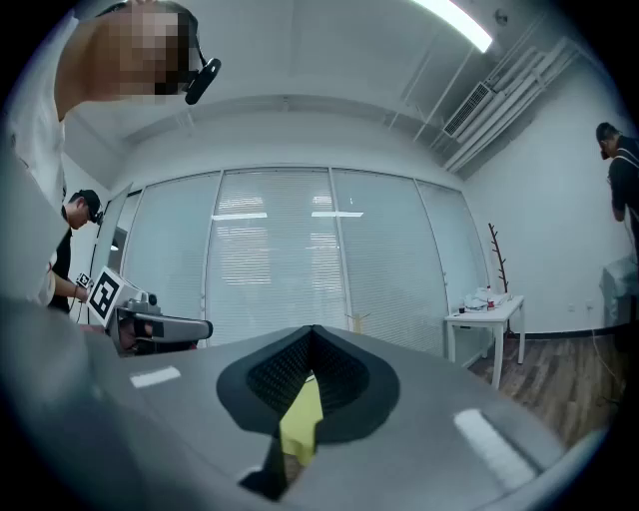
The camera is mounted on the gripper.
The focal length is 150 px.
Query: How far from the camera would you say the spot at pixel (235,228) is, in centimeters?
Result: Maybe 114.6 centimeters.
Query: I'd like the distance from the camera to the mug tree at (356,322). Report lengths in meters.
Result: 0.746 meters or so.
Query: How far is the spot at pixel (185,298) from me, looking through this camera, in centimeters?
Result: Close to 91.5 centimeters.
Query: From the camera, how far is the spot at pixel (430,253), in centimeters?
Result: It's about 132.4 centimeters away.
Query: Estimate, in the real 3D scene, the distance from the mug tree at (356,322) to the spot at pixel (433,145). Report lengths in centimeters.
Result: 294.2 centimeters
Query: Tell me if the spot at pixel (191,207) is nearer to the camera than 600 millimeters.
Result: Nope
